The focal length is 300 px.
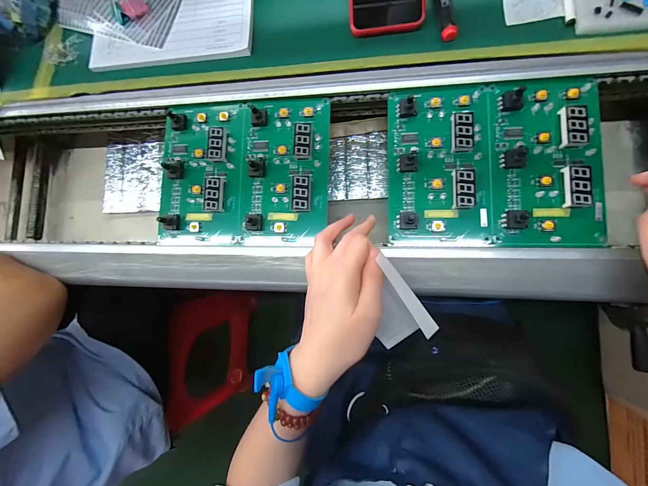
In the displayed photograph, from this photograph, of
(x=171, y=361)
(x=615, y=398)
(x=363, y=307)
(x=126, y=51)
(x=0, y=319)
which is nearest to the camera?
(x=363, y=307)

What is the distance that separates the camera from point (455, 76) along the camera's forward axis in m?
0.314

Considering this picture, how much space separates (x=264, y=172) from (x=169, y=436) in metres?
0.593

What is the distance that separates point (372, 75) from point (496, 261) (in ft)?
0.767

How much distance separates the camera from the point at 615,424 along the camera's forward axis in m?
0.829

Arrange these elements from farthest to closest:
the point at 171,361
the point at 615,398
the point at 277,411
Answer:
the point at 615,398
the point at 171,361
the point at 277,411

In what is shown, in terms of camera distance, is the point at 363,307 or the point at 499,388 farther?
the point at 499,388

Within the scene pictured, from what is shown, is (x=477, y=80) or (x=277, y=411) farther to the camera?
(x=477, y=80)

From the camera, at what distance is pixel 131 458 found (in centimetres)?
50.2

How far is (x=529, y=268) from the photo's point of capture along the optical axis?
27.9cm

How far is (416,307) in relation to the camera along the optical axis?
0.261m

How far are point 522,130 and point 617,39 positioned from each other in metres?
0.112

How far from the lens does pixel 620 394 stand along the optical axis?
809 millimetres

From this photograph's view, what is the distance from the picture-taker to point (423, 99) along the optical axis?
319 mm

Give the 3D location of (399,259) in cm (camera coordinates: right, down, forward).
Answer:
(7.6, 1.7, 29.9)

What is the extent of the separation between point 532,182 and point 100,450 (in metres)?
0.688

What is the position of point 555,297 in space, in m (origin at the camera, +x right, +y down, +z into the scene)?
(0.213, 0.050, 0.275)

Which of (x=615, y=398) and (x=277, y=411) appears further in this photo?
(x=615, y=398)

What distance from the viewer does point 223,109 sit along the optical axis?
1.144 ft

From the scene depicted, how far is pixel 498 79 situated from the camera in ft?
1.011

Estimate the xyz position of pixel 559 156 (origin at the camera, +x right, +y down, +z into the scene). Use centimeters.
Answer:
(23.1, -8.5, 29.2)

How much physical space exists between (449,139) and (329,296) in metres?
0.208
